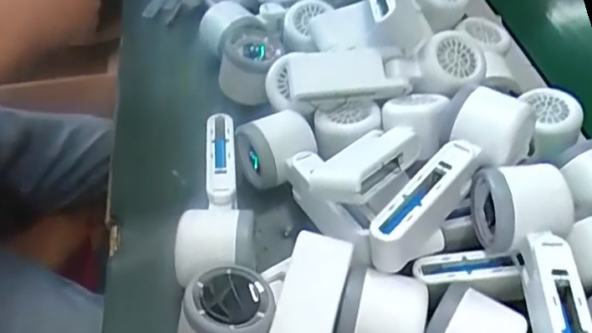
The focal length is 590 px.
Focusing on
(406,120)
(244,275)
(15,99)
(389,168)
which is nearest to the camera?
(244,275)

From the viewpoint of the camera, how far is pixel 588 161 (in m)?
0.462

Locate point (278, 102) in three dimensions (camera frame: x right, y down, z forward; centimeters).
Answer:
(-1.5, -5.8, 52.8)

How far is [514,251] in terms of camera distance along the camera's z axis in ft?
1.352

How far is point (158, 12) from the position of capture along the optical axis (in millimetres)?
750

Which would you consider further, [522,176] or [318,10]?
[318,10]

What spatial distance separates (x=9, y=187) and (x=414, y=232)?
0.637 m

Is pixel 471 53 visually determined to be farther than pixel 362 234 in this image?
Yes

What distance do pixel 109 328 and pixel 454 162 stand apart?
272 millimetres

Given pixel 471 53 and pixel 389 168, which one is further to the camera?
pixel 471 53

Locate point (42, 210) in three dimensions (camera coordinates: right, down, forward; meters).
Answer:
(-0.362, 0.063, 0.838)

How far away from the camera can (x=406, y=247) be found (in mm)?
413

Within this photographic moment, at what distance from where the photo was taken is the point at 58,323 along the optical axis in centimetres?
62.3

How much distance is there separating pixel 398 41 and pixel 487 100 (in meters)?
0.110

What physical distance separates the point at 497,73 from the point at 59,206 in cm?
62.5

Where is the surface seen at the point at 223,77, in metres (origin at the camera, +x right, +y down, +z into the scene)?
(-0.074, -0.091, 0.601)

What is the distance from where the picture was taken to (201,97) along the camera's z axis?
0.721 meters

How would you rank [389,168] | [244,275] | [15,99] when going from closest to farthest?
[244,275]
[389,168]
[15,99]

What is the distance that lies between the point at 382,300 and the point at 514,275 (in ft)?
0.323

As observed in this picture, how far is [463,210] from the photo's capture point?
0.455 meters

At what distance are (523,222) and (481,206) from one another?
43mm

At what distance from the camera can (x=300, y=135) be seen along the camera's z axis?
51.1 cm

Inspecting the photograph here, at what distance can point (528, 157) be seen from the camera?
0.466 metres
